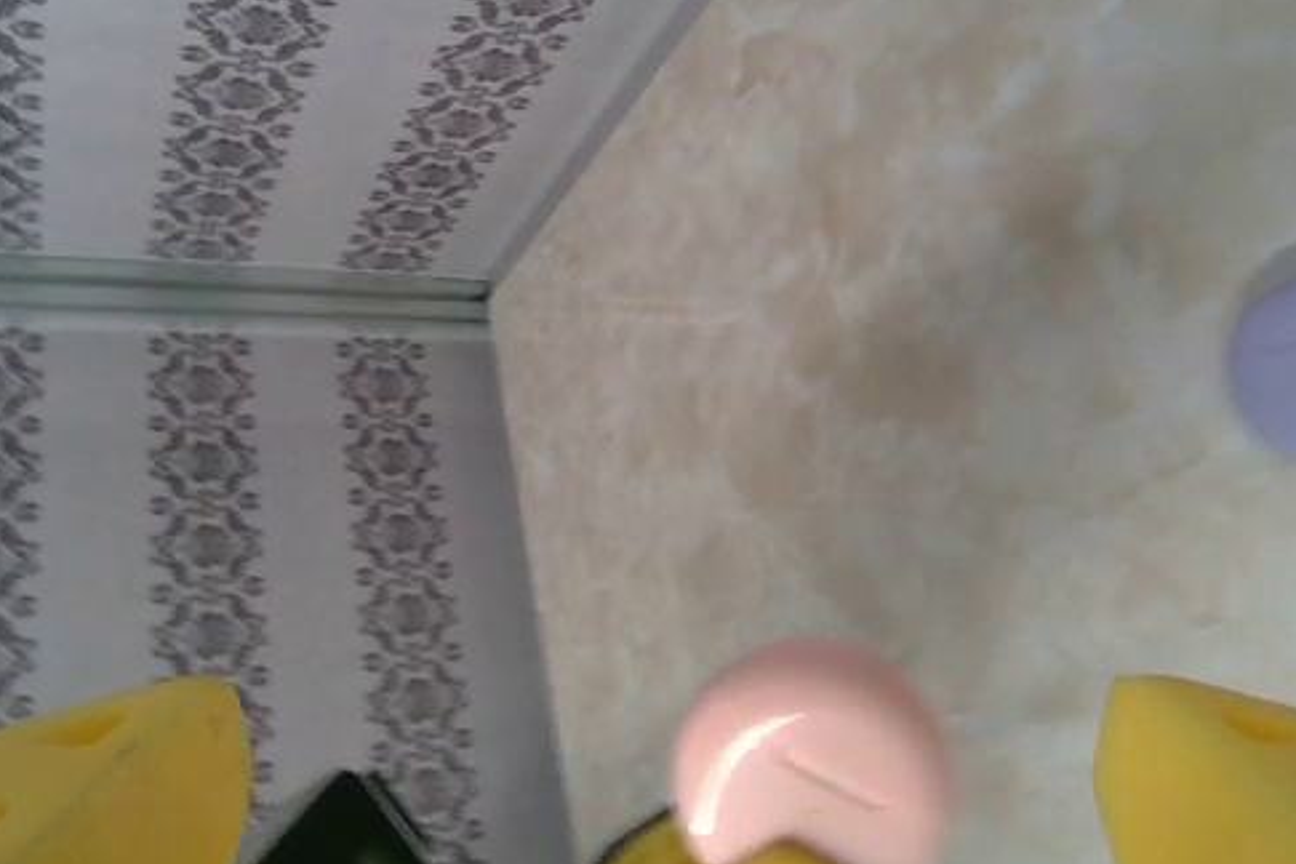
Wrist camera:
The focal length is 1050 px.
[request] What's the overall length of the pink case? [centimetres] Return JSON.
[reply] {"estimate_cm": 4.6}
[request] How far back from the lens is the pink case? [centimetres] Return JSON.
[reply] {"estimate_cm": 17.5}
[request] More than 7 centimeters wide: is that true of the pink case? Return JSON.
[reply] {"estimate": false}
